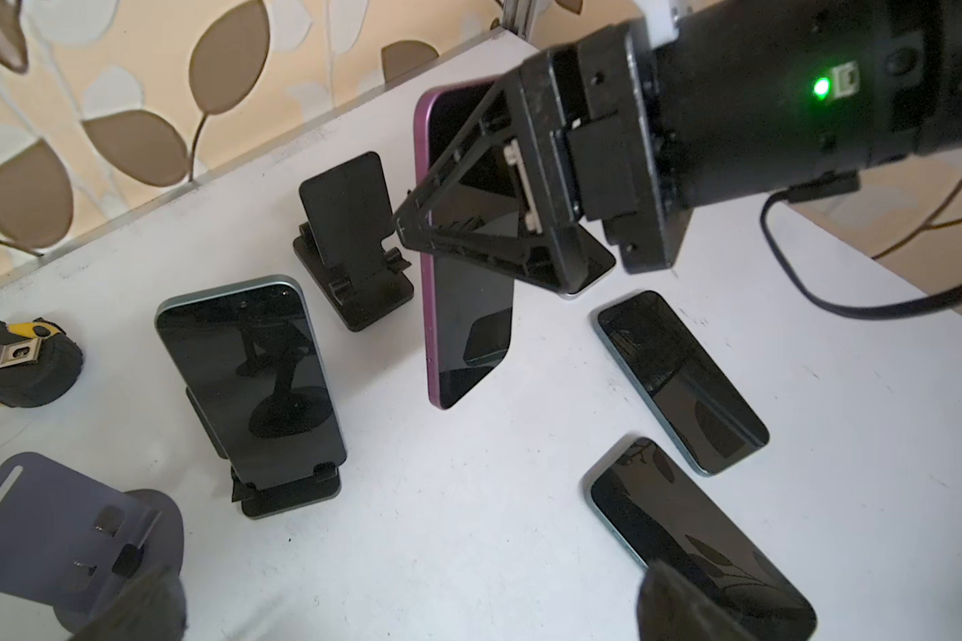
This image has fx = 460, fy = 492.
Seen from the camera, the offset of the tape measure at (26, 364) from the purple phone at (468, 318) is 321 mm to the left, 30 mm down and 113 mm forward.
the depth move for the empty black phone stand at (352, 234) to reach the purple phone at (468, 318), relative to the camera, is closer
Since the tape measure won't move, the teal phone at (248, 376) must go to the left in the image to meet it.
Toward the tape measure, the empty black phone stand at (352, 234) must move in the image in this vertical direction: down.
For the empty black phone stand at (352, 234) versus the teal phone at (248, 376) in the camera frame, the vertical direction is up.
Since the tape measure won't move, the empty black phone stand at (352, 234) must go to the left in the image to meet it.
Pushing the empty black phone stand at (352, 234) to the teal phone at (248, 376) moves it, in depth from the camera, closer
